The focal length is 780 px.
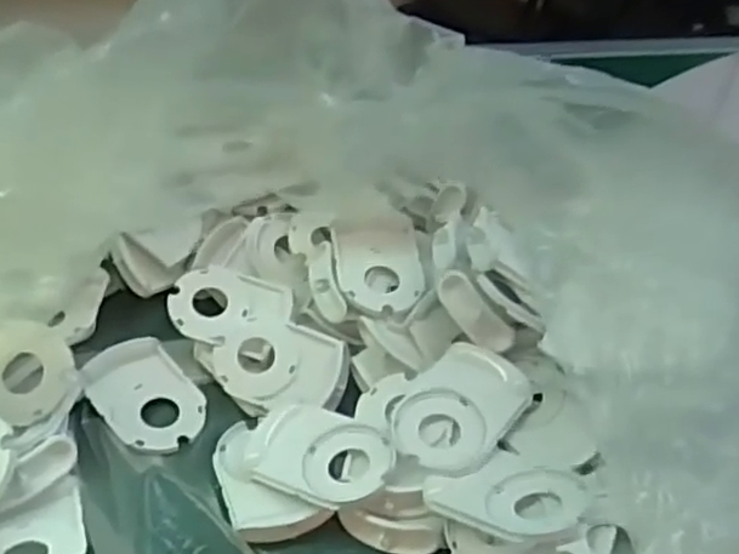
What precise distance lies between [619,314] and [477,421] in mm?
99

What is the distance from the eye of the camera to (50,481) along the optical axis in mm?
413

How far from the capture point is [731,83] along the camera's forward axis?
2.644ft

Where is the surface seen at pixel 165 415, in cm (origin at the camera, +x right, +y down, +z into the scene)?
(-12.6, 8.6, 48.2)

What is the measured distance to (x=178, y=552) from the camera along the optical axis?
0.397 metres

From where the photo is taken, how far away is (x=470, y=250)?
1.531 ft

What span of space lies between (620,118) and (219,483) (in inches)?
12.62

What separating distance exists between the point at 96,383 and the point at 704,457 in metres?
0.348

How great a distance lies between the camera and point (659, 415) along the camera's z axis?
36.6 cm

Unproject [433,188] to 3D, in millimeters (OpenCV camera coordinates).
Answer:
(48, -66, 580)

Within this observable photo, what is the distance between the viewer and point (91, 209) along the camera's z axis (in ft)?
1.555

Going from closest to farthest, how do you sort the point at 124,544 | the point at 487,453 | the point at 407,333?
1. the point at 124,544
2. the point at 487,453
3. the point at 407,333

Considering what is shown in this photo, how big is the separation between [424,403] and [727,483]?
0.539 feet

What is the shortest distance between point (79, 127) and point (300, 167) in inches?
6.59

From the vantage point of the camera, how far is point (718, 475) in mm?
346

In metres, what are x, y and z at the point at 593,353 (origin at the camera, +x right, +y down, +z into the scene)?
(0.114, 0.039, 0.398)

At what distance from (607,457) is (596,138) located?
207 millimetres

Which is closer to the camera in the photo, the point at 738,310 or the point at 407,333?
the point at 738,310

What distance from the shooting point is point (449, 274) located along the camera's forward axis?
1.524 feet

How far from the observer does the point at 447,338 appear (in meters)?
0.493

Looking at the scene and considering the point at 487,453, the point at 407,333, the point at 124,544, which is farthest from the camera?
the point at 407,333

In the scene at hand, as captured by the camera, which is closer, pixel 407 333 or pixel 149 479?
pixel 149 479

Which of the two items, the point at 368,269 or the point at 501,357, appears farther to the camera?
the point at 368,269
